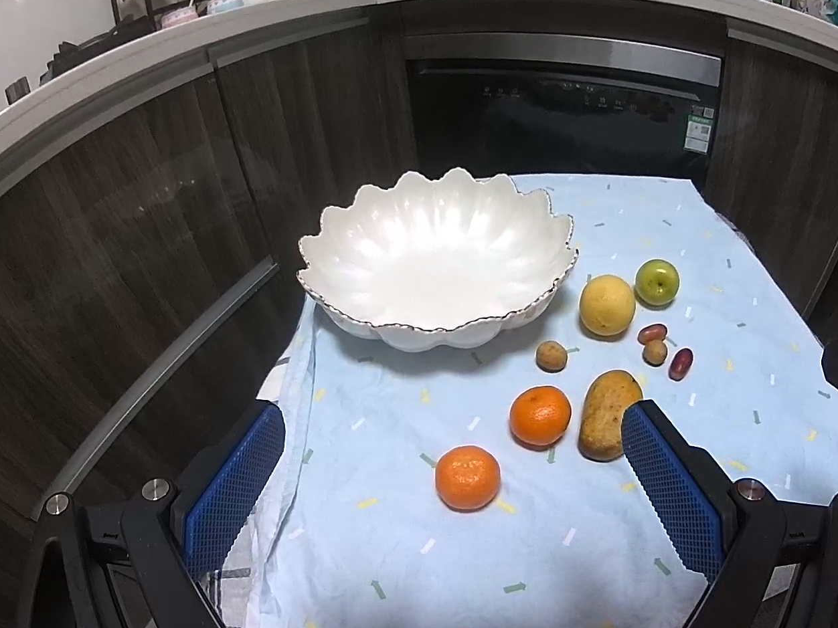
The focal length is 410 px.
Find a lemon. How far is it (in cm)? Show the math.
Position in the image: (608, 303)
Opposite edges: (607, 275), (607, 336)
Apparent size = 336 - 275 = 61 px
Actual size ≈ 5.6 cm
Depth = focal length * actual size / apparent size = 410 * 5.6 / 61 = 37.6 cm
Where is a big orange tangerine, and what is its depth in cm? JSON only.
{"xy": [466, 473], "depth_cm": 25.1}
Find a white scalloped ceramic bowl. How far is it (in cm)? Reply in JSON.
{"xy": [452, 261], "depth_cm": 47.6}
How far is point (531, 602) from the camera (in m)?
0.201
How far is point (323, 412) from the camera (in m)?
0.329
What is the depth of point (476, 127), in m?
0.761
